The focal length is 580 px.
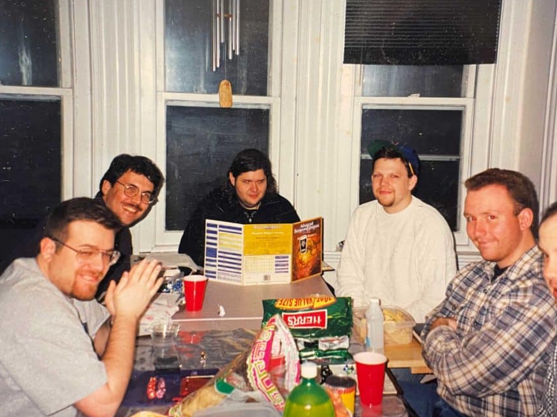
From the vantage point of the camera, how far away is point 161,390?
167 cm

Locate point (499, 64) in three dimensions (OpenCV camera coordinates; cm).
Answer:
(149, -97, 393)

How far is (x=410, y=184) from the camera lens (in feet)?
10.1

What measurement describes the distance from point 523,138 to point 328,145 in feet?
4.29

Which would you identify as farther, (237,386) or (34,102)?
(34,102)

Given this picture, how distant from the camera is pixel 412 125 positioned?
161 inches

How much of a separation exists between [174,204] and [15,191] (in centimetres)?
102

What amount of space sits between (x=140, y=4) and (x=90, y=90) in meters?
0.63

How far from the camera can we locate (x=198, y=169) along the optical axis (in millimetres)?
4025

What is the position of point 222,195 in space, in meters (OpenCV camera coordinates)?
(-0.36, -0.09, 3.75)

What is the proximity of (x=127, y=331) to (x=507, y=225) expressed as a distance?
132 centimetres

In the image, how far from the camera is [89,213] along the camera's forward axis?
173 cm

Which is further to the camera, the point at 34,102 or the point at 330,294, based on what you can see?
the point at 34,102

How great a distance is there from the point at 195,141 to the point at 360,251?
1434 millimetres

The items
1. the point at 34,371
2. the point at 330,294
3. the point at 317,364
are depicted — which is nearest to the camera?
the point at 34,371

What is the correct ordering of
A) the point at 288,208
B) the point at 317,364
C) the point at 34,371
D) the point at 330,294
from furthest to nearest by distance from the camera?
the point at 288,208 > the point at 330,294 > the point at 317,364 > the point at 34,371

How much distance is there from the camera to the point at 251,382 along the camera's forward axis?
1.57 m

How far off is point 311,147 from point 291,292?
146 cm

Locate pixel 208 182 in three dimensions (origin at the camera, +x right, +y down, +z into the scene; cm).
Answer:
(-48, -18, 406)

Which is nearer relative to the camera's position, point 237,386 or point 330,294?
point 237,386

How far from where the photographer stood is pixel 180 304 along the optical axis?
2.53m

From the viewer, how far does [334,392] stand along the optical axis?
1.55 meters

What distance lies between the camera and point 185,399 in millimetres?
1572
